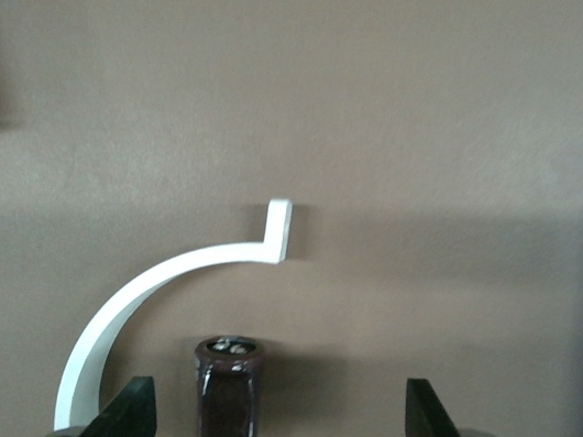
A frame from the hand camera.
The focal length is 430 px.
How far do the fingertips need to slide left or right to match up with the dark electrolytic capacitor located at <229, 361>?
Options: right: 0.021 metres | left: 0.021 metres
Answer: left: 0.021 metres
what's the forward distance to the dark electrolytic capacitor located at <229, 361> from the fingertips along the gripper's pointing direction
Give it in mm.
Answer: 11 millimetres
